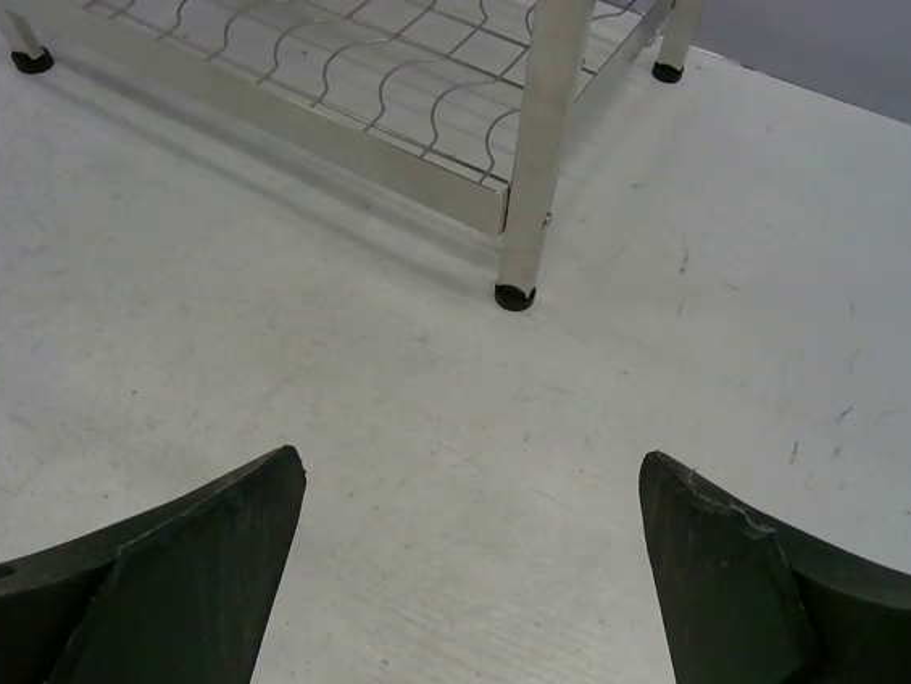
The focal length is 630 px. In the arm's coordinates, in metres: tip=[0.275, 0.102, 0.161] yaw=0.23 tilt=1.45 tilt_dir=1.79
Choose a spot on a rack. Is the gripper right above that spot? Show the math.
Rack: pixel (447, 100)
Where the gripper would land: (454, 617)
Gap right in the picture: about -0.020 m
Gap up in the picture: about 0.352 m
Picture right, in the arm's axes = (cos(yaw), sin(yaw)) = (cos(0.23), sin(0.23)) = (0.974, 0.228)
Picture up, in the arm's axes = (-sin(yaw), cos(yaw)) = (-0.228, 0.974)
Move = gap right * picture right + gap up * picture up = -0.020 * (0.974, 0.228) + 0.352 * (-0.228, 0.974) = (-0.100, 0.338) m
Goal = tip + move = (0.275, 0.102) + (-0.100, 0.338) = (0.175, 0.440) m
Length of the move = sqrt((-0.100)^2 + 0.338^2) = 0.352 m
Lined up (within 0.02 m)? 0.352 >= 0.02, so no
